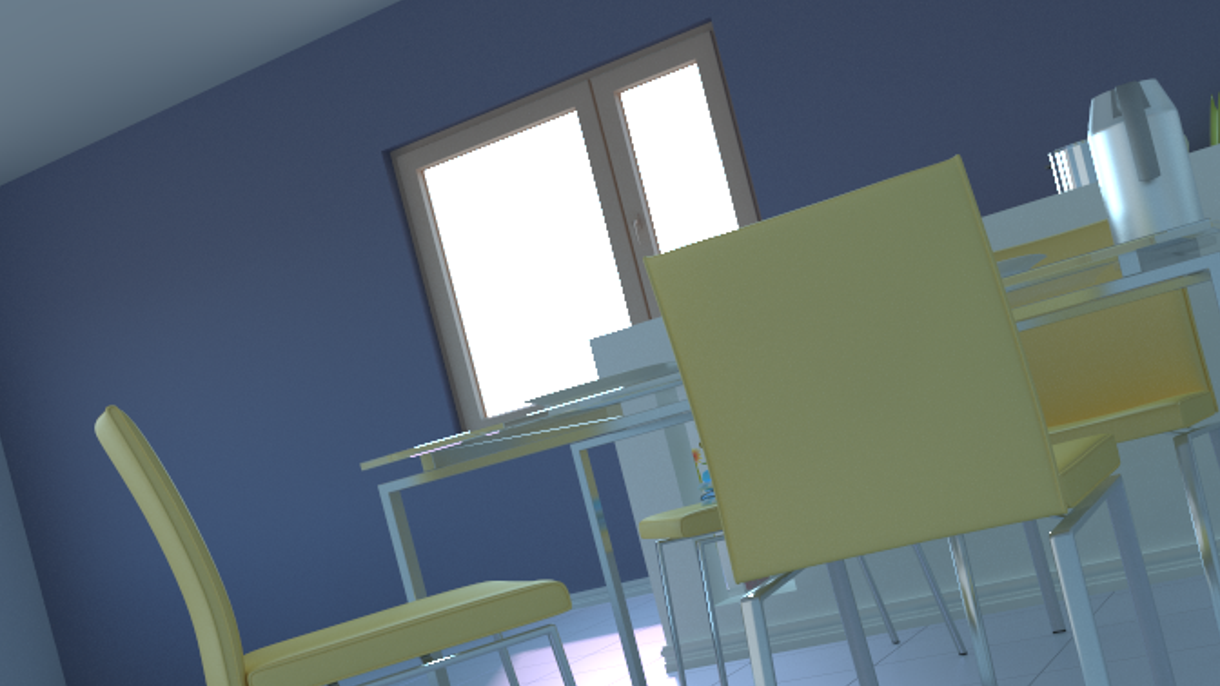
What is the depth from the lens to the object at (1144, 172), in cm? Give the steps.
Edges: (1119, 84), (1162, 231)
True size across the line of sight ~ 20.7 cm
Size in the image = sqrt((1162 - 1119)**2 + (231 - 84)**2) = 153 px
Focal length ~ 1610 px
Depth = focal length * true size / size in the image = 1610 * 20.7 / 153 = 217.8 cm
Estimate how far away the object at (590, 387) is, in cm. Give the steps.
Edges: (523, 406), (677, 373)
True size across the line of sight ~ 22.3 cm
Size in the image = sqrt((677 - 523)**2 + (406 - 373)**2) = 157 px
Depth = focal length * true size / size in the image = 1610 * 22.3 / 157 = 228.7 cm
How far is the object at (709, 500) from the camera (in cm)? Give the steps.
Edges: (696, 444), (730, 590)
True size across the line of sight ~ 37.1 cm
Size in the image = sqrt((730 - 696)**2 + (590 - 444)**2) = 150 px
Depth = focal length * true size / size in the image = 1610 * 37.1 / 150 = 398.2 cm
